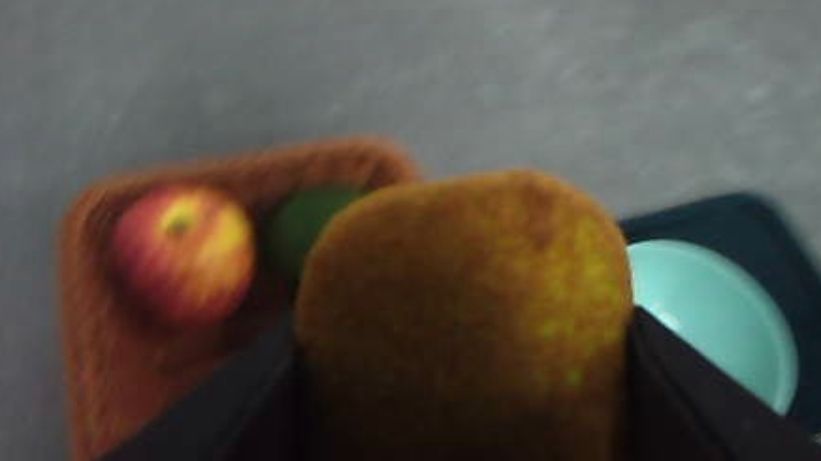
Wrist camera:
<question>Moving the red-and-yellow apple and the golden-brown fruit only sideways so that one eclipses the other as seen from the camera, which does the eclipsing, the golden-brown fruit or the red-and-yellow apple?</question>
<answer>The golden-brown fruit.</answer>
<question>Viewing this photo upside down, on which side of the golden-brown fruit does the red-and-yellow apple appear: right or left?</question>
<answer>Right.</answer>
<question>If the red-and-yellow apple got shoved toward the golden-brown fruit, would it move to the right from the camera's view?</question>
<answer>Yes.</answer>
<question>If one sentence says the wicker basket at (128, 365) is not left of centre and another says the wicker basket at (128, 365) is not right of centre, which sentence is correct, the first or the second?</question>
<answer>The second.</answer>
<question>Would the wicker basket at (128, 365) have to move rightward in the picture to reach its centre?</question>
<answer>Yes.</answer>
